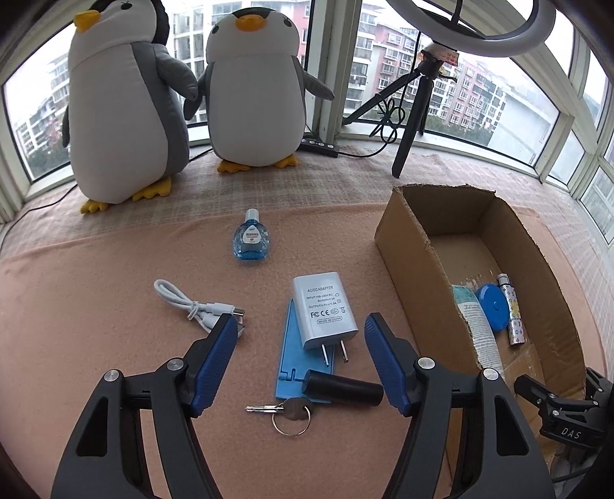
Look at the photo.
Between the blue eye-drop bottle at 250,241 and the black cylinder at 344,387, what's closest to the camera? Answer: black cylinder
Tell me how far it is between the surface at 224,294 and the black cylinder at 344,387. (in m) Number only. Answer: 0.106
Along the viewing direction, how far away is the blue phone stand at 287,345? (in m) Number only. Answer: 0.146
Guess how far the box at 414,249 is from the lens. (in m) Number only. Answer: 0.147
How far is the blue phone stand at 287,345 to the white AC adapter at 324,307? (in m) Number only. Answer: 0.036
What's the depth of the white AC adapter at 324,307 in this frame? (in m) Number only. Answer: 0.142
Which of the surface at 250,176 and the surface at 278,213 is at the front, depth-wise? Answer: surface at 278,213
